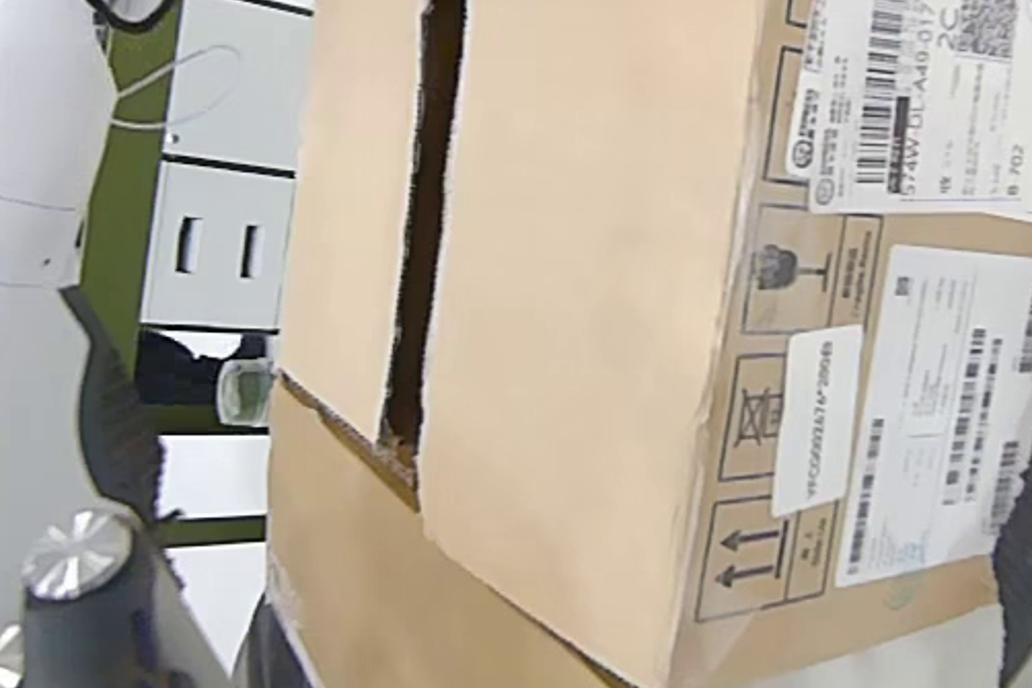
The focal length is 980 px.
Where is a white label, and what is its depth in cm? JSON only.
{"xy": [965, 323], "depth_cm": 29.3}
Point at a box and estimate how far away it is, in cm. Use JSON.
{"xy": [699, 74], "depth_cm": 23.9}
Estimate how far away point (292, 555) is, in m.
0.447
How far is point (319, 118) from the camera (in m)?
0.439
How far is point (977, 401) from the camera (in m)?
0.305
